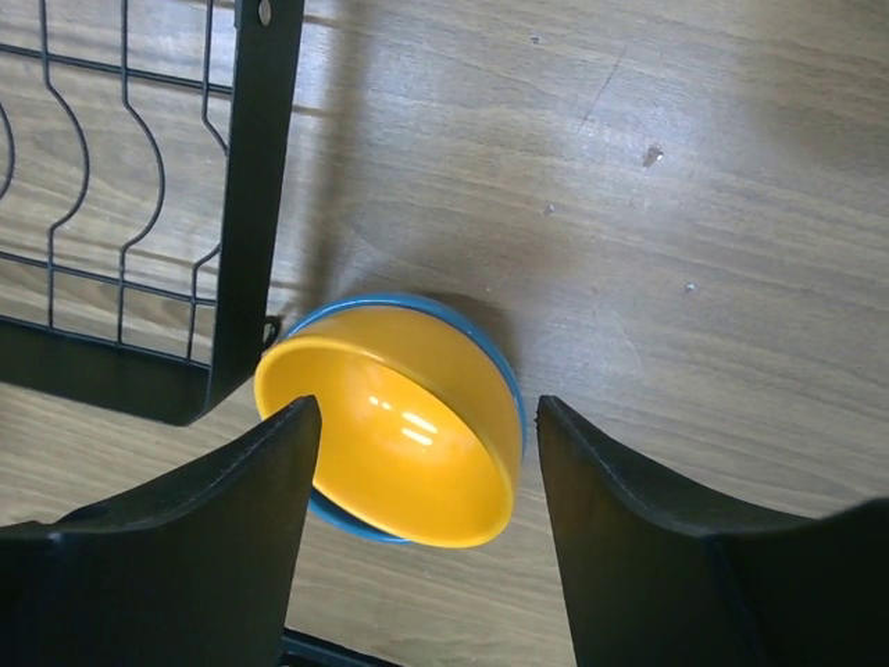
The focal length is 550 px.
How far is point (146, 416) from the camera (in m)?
0.217
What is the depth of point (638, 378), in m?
0.256
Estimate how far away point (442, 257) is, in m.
0.251
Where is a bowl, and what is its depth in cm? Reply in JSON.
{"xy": [434, 388], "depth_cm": 17.6}
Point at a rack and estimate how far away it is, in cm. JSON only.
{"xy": [113, 371], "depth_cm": 25.4}
